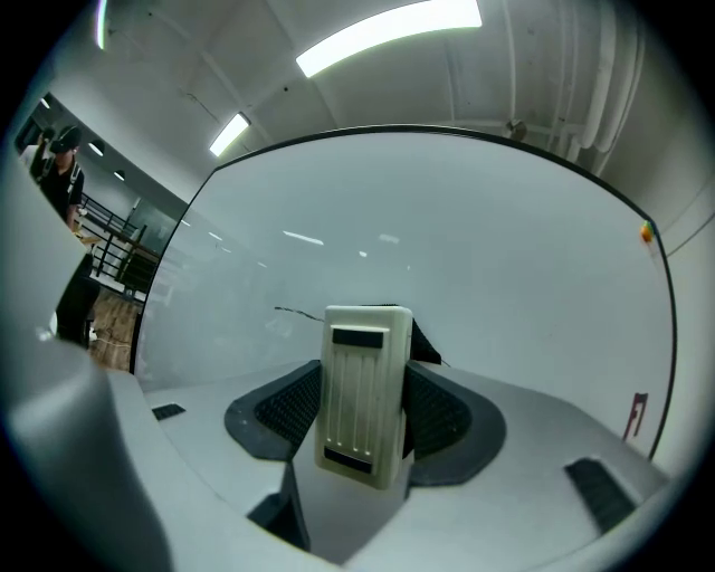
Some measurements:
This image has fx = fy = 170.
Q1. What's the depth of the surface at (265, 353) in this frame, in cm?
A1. 14.6

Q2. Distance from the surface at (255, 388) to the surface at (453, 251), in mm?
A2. 162

